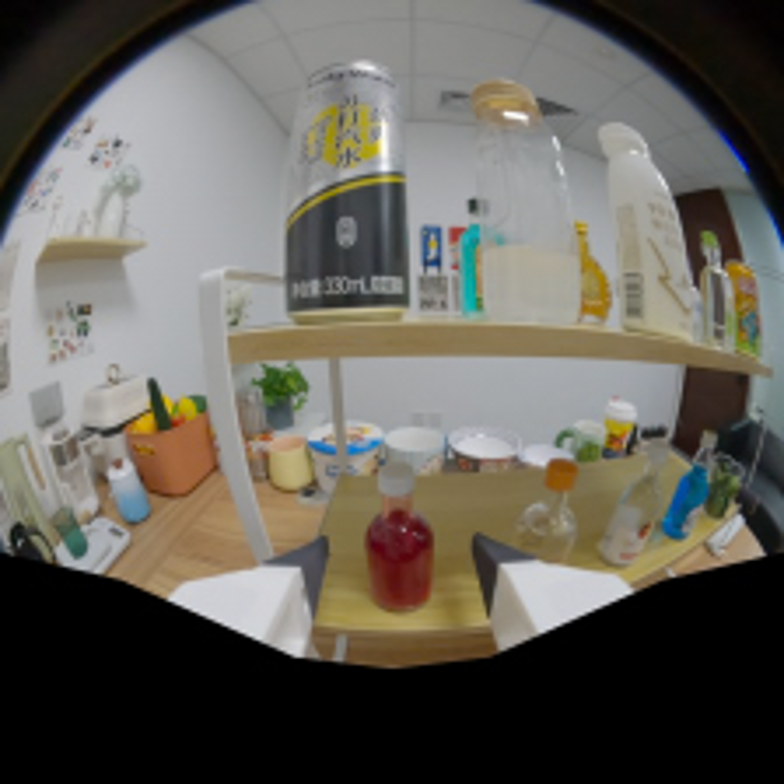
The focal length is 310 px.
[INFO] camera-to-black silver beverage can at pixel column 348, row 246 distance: 10 cm
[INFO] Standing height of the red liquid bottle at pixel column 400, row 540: 10 cm
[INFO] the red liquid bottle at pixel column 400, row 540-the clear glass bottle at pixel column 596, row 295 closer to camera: The red liquid bottle
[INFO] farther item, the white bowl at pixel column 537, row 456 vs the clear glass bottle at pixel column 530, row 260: The white bowl
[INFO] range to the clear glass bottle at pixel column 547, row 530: 14 cm
